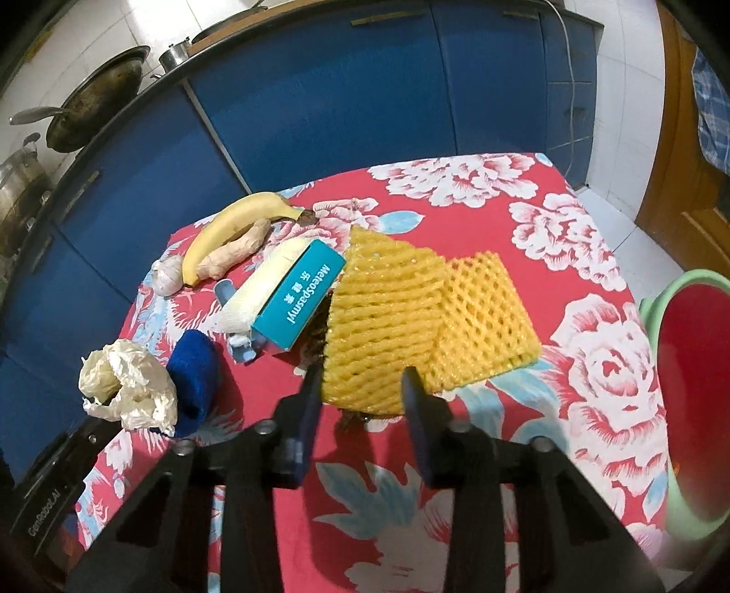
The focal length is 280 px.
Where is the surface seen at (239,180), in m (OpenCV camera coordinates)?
(-0.229, -0.224, 0.448)

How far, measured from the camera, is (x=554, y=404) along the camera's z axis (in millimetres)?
116

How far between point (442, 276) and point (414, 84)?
1.664ft

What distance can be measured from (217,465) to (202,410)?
97 millimetres

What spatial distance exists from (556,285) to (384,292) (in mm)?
124

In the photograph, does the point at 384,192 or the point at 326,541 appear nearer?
the point at 326,541

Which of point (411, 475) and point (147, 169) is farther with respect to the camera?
point (147, 169)

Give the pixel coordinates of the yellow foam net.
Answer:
(387, 327)

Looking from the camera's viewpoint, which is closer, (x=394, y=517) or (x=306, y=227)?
(x=394, y=517)

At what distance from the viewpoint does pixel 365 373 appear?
4.61 inches

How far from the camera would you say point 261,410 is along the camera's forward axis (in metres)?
0.17

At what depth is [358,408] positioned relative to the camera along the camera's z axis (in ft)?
0.39

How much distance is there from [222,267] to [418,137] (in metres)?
0.49

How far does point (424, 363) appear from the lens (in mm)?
132

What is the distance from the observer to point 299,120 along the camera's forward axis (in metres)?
0.41

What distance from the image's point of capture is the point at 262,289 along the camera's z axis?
179 millimetres

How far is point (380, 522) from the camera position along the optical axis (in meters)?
0.11

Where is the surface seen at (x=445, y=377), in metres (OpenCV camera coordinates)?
(0.041, 0.038, 0.134)
